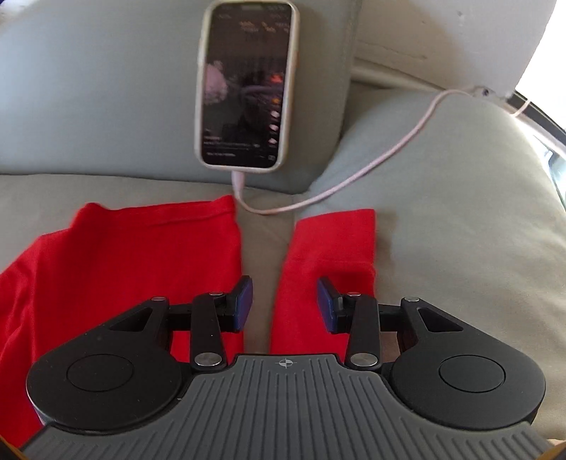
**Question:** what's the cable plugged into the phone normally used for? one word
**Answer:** charging

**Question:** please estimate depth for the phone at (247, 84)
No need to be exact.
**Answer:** The phone at (247, 84) sits about 20 centimetres away.

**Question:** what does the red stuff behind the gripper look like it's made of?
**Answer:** soft fabric

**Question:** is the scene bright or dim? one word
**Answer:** bright

